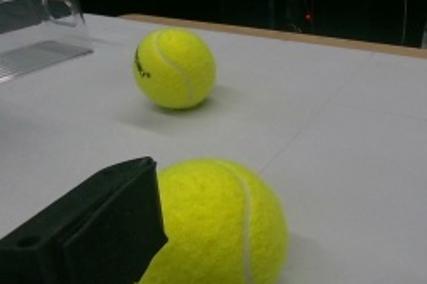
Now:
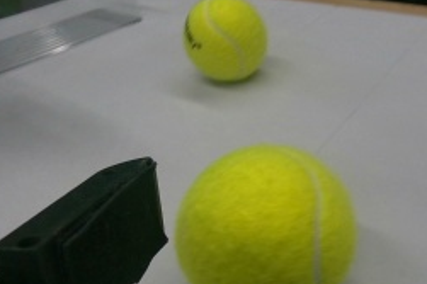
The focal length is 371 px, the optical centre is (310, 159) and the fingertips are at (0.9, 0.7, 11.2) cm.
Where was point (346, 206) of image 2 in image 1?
[276, 210]
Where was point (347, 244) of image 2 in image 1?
[277, 243]
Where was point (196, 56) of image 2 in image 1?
[145, 85]
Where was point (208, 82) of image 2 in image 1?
[157, 110]
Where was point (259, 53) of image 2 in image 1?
[208, 82]
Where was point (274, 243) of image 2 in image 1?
[205, 241]
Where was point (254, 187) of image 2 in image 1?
[188, 193]
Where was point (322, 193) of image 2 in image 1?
[251, 197]
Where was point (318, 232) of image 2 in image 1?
[248, 231]
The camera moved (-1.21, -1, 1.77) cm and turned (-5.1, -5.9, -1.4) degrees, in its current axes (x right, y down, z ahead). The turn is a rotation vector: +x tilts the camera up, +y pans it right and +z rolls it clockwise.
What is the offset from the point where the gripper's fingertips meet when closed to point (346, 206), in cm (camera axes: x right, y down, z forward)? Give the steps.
Match in image 1: (276, 210)
Lens distortion: small
With the camera's turn undone = (276, 210) rotated by (5.1, 5.9, 1.4) degrees = (314, 176)
Shift in x = 314 − 346 = -32 px
Pixels from centre = 314 − 310 = 4 px
Depth = (focal length × move right − pixels from centre × move ahead) ÷ shift = (371 × (-1.21) − 4 × 1.77) ÷ (-32) = (-448.91 − 7.08) ÷ (-32) = -455.99 ÷ (-32) = 14.2 cm
Right of the camera = (x − centre x) × depth ÷ focal length = (346 − 310) × 14.2 ÷ 371 = 1.4 cm
Down from the camera = (y − centre y) × depth ÷ focal length = (206 − 159) × 14.2 ÷ 371 = 1.8 cm
Offset = (right, down, depth) − fingertips = (1.4, 1.8, 14.2) − (0.9, 0.7, 11.2) = (0.5, 1.1, 3.0) cm
Would the fingertips close on that exact spot? no
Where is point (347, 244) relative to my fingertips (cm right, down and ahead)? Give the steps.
Match in image 1: (277, 243)
Lens distortion: small
With the camera's turn undone = (277, 243) rotated by (5.1, 5.9, 1.4) degrees = (314, 208)
Shift in y = 208 − 244 = -36 px
Pixels from centre = 208 − 159 = 49 px
Depth = (focal length × move down − pixels from centre × move ahead) ÷ shift = (371 × (-1) − 49 × 1.77) ÷ (-36) = (-371 − 86.73) ÷ (-36) = -457.73 ÷ (-36) = 12.7 cm
Right of the camera = (x − centre x) × depth ÷ focal length = (347 − 310) × 12.7 ÷ 371 = 1.3 cm
Down from the camera = (y − centre y) × depth ÷ focal length = (244 − 159) × 12.7 ÷ 371 = 2.9 cm
Offset = (right, down, depth) − fingertips = (1.3, 2.9, 12.7) − (0.9, 0.7, 11.2) = (0.4, 2.2, 1.5) cm
Would the fingertips close on that exact spot? no
